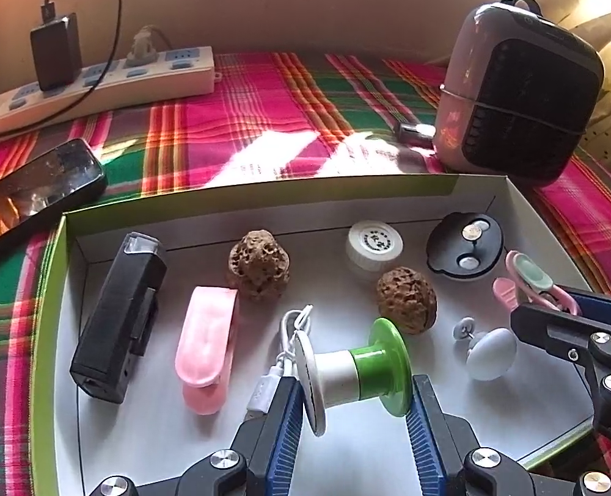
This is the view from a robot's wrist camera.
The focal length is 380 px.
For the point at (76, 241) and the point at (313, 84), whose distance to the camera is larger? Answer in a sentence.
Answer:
That would be the point at (313, 84).
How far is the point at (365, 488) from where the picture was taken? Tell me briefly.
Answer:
Approximately 11.4 centimeters.
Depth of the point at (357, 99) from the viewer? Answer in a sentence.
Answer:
It's roughly 33.2 centimeters from the lens.
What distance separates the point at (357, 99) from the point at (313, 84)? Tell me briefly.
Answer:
About 4.6 centimeters.
